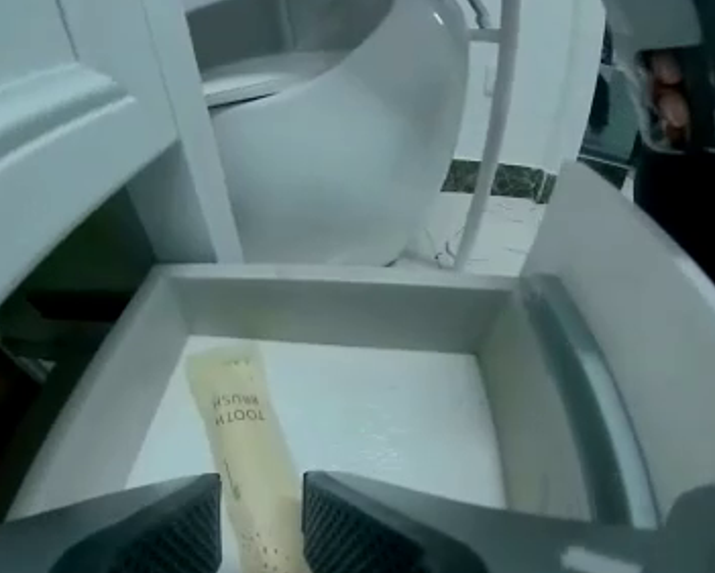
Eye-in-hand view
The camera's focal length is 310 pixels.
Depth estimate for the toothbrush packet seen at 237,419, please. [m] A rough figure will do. 0.15 m
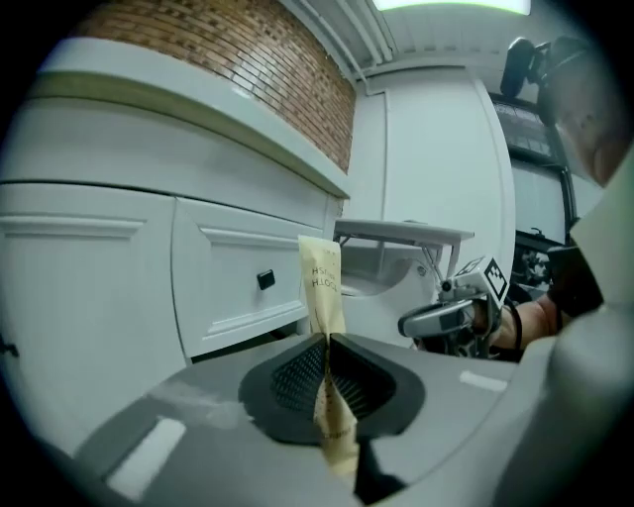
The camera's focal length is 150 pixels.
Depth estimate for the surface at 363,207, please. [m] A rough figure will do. 1.21 m
